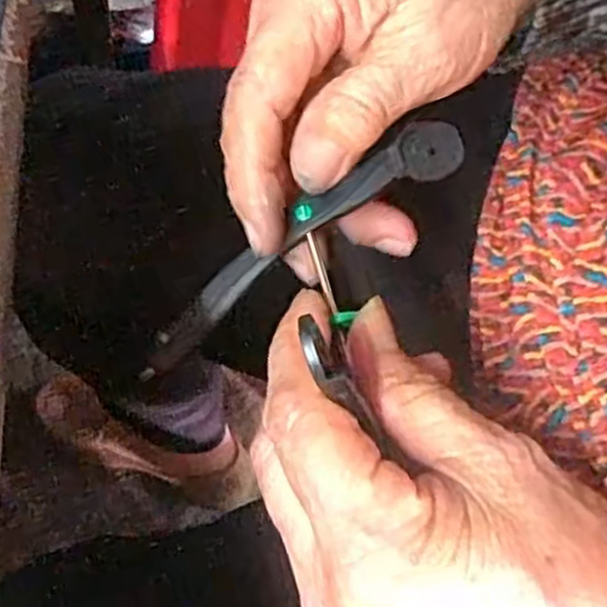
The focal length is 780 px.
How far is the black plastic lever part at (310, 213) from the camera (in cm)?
23.2
